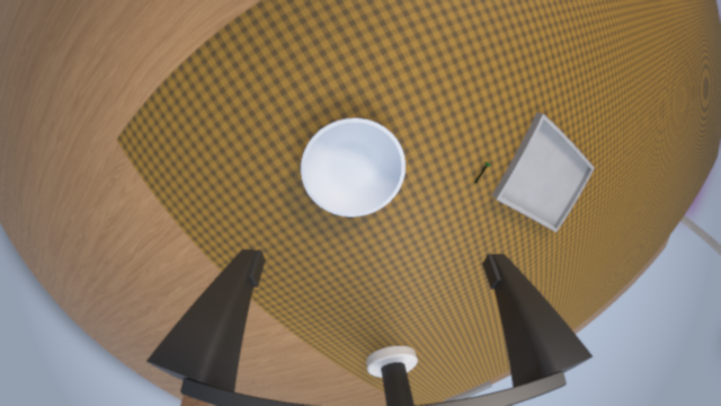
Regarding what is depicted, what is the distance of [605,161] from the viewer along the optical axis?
0.869 ft

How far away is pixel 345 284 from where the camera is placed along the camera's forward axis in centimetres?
30.6

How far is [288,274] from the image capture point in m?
0.29

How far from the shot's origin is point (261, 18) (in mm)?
166

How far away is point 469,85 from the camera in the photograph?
0.688 ft

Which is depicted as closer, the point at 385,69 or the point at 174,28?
the point at 385,69

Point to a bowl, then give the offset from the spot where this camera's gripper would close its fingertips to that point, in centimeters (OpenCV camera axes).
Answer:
[353, 167], offset (-1.4, -5.6, 12.5)

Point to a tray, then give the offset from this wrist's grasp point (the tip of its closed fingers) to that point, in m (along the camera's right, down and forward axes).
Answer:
(544, 175), offset (0.217, -0.058, 0.151)

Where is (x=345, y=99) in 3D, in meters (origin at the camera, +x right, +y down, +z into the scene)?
(-0.013, -0.088, 0.208)

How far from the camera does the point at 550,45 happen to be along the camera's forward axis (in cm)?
19.0

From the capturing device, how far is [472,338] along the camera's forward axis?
0.42m

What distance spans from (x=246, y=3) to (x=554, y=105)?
1.17 meters

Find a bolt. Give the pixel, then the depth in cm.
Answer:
(482, 171), 24.9 cm

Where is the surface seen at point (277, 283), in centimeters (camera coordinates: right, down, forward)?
(-10.1, 9.9, 29.6)

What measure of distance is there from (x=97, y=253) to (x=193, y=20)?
6.148 feet

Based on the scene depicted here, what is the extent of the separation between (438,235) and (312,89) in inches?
7.98

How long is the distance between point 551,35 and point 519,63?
0.207 feet

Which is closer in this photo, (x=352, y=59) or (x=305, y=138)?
(x=352, y=59)

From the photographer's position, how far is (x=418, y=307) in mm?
343

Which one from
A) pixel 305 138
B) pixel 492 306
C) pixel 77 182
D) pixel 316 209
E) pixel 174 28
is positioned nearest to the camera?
pixel 305 138
